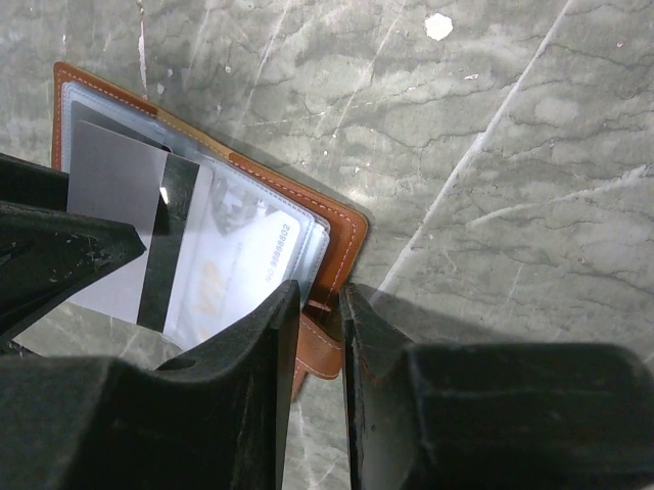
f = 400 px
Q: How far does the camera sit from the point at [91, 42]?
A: approximately 17.0 centimetres
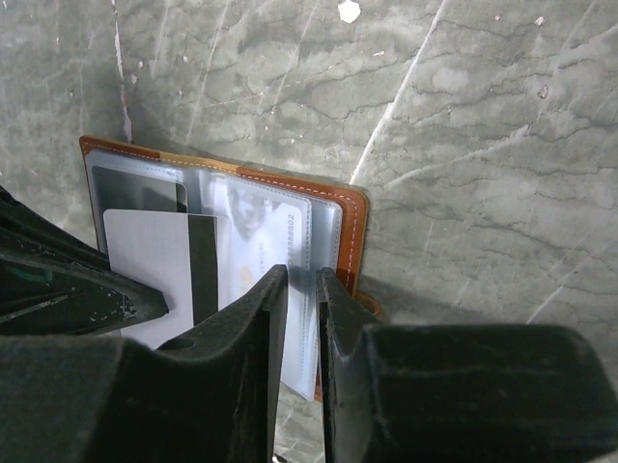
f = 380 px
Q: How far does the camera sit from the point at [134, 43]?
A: approximately 17.1 centimetres
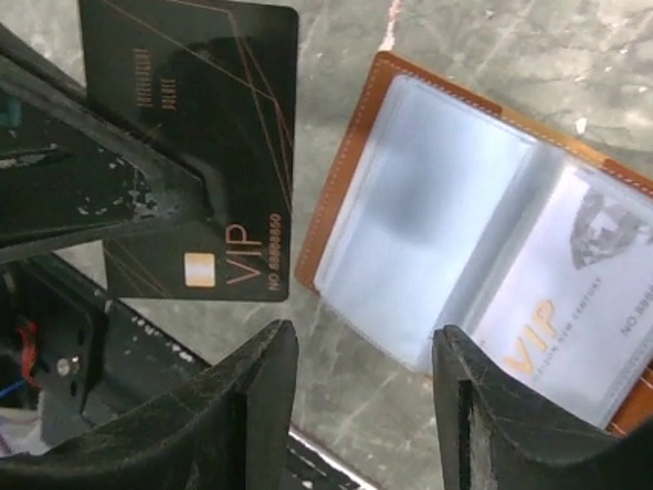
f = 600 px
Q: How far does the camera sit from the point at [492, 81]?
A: approximately 20.8 centimetres
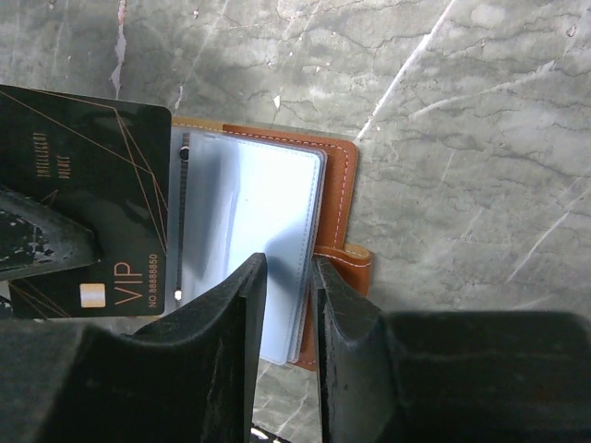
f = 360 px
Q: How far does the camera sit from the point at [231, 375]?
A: approximately 8.6 centimetres
